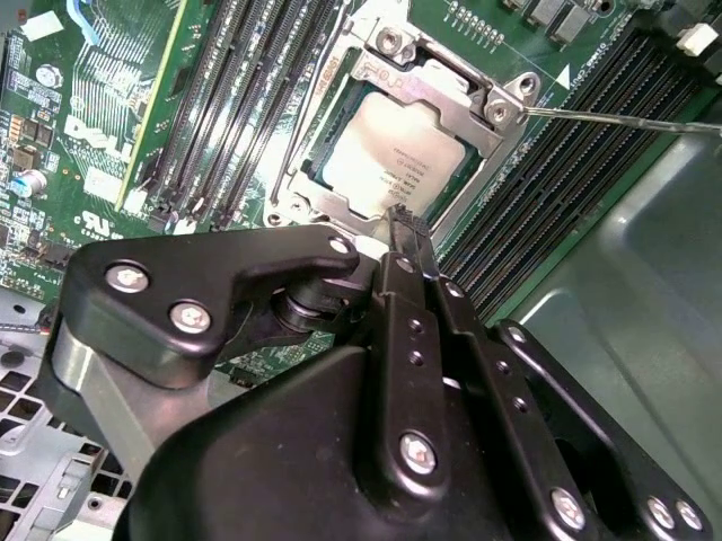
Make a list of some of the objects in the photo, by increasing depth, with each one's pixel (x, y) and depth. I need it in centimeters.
1. white connector: [695, 40]; 13.4 cm
2. black memory slot: [228, 16]; 14.5 cm
3. metal CPU socket bracket: [377, 45]; 14.7 cm
4. black memory slot: [311, 33]; 14.9 cm
5. silver capacitor: [50, 76]; 15.5 cm
6. black memory slot: [231, 91]; 15.7 cm
7. green motherboard: [129, 118]; 16.4 cm
8. silver capacitor: [27, 184]; 16.9 cm
9. black memory slot: [556, 174]; 17.3 cm
10. black memory slot: [214, 187]; 17.5 cm
11. black memory slot: [519, 182]; 17.6 cm
12. black memory slot: [501, 287]; 20.1 cm

